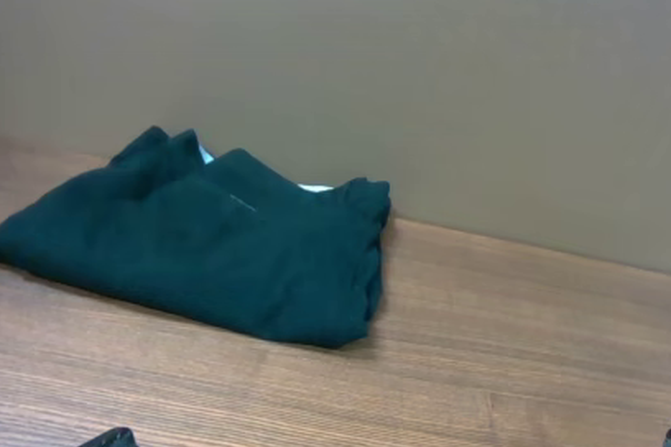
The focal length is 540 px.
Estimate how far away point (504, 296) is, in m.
0.523
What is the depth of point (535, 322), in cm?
49.5
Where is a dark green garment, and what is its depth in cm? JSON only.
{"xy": [199, 240], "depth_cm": 43.1}
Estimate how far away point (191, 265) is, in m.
0.399
